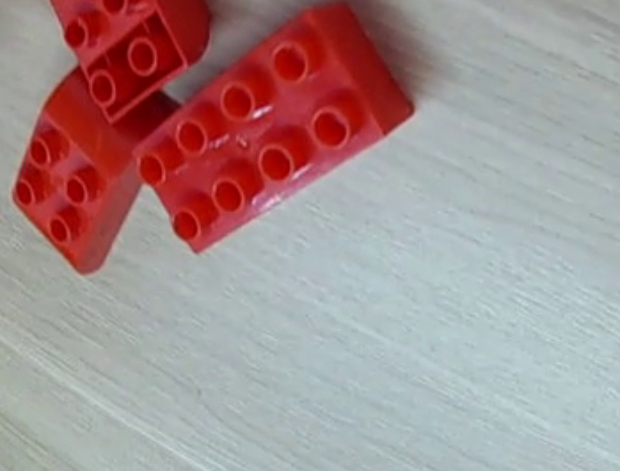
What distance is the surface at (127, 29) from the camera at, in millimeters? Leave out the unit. 174
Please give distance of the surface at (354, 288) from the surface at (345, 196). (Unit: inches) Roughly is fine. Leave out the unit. 1
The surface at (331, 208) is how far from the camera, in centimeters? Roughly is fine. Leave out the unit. 19
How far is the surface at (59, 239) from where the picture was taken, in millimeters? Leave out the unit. 209
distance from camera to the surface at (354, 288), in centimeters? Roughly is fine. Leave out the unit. 20
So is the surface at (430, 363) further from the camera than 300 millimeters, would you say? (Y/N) N
